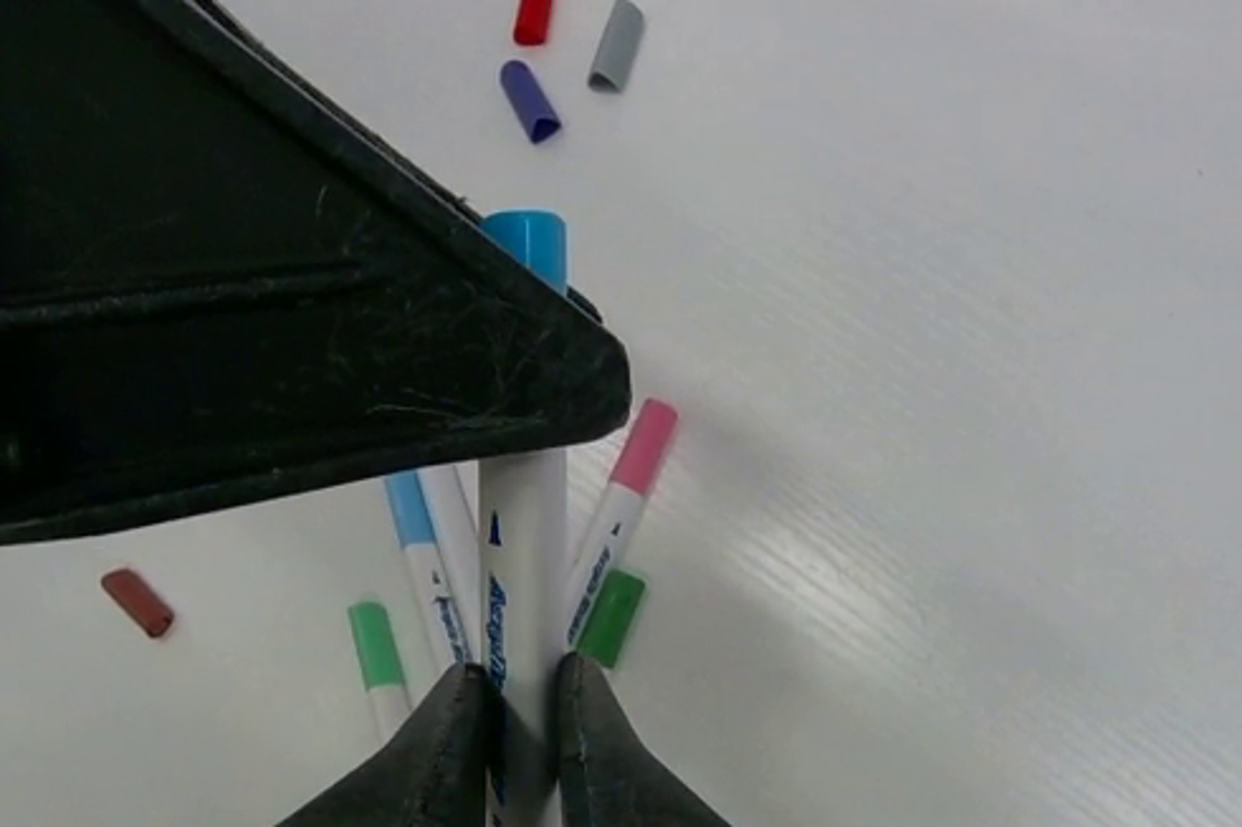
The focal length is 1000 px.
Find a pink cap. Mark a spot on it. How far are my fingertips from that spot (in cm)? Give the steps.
Where the fingertips would meet: pixel (526, 683), depth ≈ 14.9 cm
Pink cap: pixel (648, 438), depth ≈ 32.4 cm
Ahead = object depth - fingertip depth = 32.4 - 14.9 = 17.5 cm
Right of the fingertips ≈ 3.4 cm
Down from the fingertips ≈ -5.6 cm
Total distance = √(ahead² + right² + down²) = √(17.5² + 3.4² + (-5.6)²) = 18.7 cm
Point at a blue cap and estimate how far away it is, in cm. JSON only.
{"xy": [524, 231], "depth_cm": 13.0}
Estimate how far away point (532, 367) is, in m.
0.124
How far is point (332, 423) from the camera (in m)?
0.120
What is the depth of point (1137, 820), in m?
0.262
